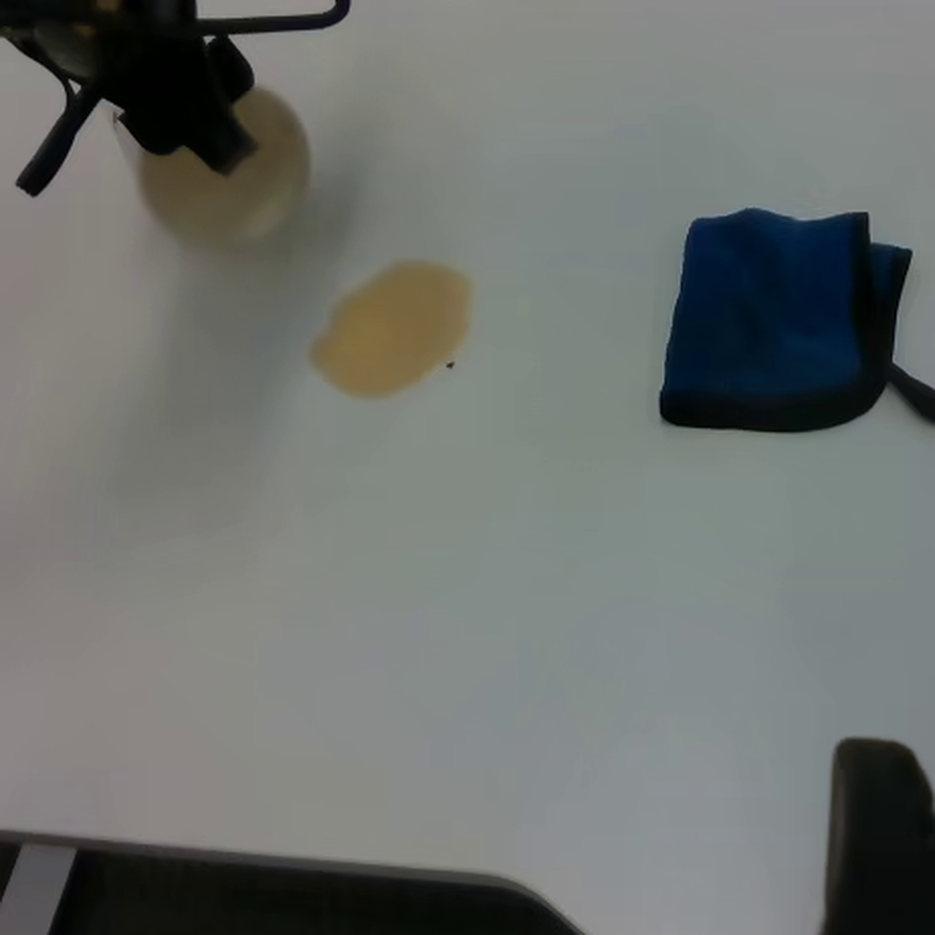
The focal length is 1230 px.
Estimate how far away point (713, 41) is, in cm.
72.7
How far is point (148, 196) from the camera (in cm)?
61.2
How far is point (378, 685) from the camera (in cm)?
51.5
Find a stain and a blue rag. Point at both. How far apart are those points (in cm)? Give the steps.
Stain: at (400, 326), depth ≈ 62.3 cm
Blue rag: at (788, 301), depth ≈ 59.6 cm
Offset across the image ≈ 19.3 cm
Depth offset = 62.3 - 59.6 = 2.7 cm
Straight-line distance = √(offset across the image² + depth offset²) = √(19.3² + 2.7²) = 19.5 cm
